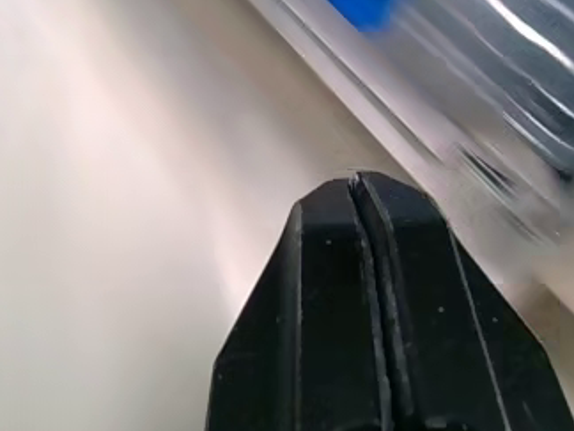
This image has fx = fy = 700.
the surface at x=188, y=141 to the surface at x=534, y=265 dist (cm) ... 10.0
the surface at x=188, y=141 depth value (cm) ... 19.9
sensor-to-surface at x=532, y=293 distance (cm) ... 16.8
